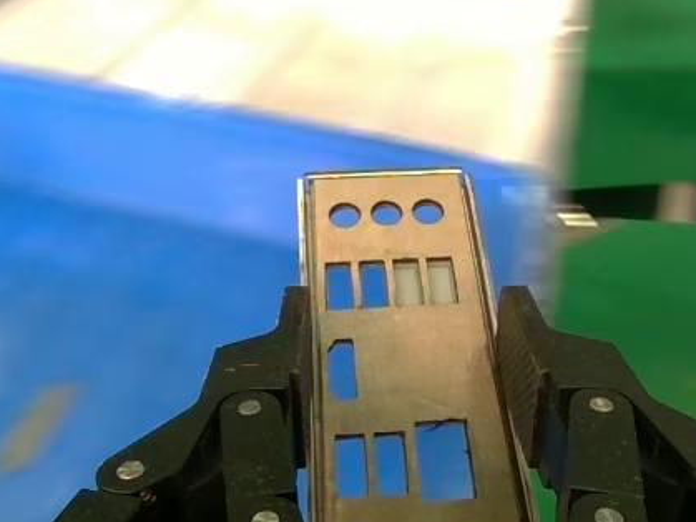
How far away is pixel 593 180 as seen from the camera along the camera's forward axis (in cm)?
131.9

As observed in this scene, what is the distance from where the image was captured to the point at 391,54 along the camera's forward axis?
0.560m

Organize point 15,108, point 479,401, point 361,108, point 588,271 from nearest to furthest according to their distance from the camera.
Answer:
point 479,401, point 15,108, point 361,108, point 588,271

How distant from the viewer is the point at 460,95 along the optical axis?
0.516 metres

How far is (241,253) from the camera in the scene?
381mm

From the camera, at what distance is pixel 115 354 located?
1.091 feet

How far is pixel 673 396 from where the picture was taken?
0.623 metres

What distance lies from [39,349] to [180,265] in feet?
0.262

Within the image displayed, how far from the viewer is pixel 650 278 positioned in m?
0.745

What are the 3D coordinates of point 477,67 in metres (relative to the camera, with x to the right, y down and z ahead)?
(0.097, -0.144, 0.544)

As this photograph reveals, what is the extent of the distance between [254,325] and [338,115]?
20.2 cm

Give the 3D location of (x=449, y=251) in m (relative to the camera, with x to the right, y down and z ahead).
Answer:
(0.025, -0.002, 0.177)

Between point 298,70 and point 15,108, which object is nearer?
point 15,108

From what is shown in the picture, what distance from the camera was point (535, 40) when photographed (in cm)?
57.3

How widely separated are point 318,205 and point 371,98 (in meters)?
0.342

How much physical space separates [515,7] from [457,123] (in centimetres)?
18.4

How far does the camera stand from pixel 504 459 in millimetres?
144

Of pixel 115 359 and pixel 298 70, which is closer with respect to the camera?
pixel 115 359

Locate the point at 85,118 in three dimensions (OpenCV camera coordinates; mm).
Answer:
(-135, -73, 376)

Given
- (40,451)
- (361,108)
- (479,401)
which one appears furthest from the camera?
(361,108)

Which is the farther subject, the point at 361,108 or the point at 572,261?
the point at 572,261

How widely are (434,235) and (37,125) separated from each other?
0.935 ft

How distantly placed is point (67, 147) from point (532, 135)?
284 mm
